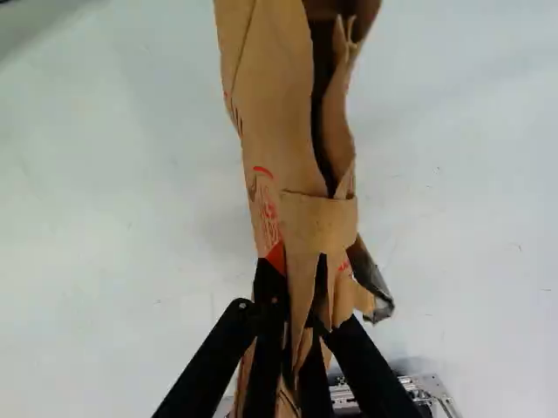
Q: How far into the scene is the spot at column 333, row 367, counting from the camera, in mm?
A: Approx. 555 mm
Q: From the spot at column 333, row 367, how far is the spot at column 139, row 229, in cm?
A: Approx. 60.2 cm
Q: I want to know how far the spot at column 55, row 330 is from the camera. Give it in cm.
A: Approx. 55.8 cm
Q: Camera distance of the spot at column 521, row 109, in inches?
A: Approx. 15.6 in
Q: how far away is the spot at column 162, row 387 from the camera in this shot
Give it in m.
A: Approx. 0.602 m
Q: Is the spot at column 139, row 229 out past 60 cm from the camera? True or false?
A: False
